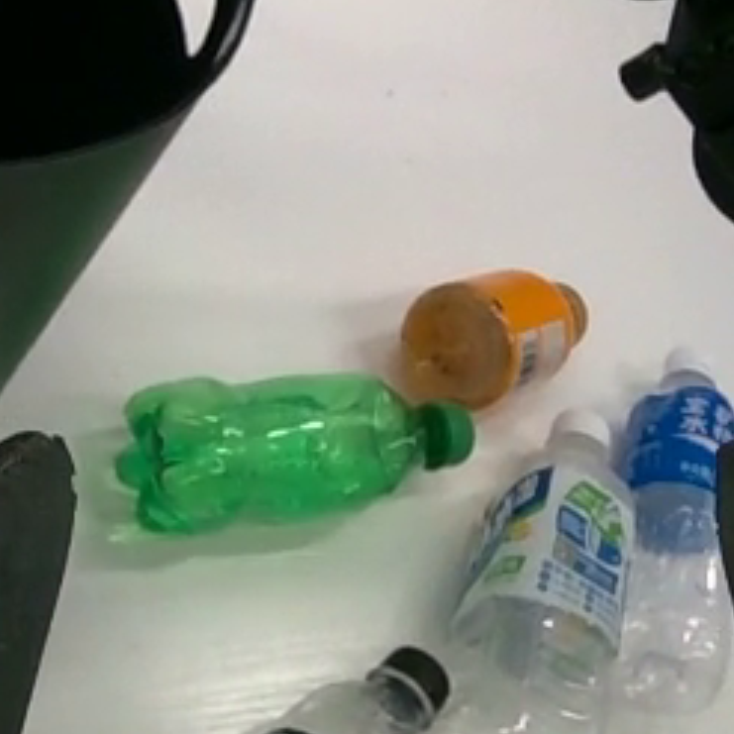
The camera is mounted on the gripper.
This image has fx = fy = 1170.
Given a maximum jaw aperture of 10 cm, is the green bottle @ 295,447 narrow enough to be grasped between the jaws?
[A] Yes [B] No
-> [A]
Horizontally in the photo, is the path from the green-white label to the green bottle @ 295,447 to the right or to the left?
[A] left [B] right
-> [A]
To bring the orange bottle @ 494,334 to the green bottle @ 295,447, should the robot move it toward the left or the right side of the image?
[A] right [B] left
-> [B]
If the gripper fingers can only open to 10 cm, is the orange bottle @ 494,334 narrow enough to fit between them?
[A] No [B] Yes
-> [B]
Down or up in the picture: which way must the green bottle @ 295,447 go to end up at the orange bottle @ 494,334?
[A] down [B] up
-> [B]
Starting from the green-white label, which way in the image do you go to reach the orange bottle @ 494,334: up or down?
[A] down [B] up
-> [B]
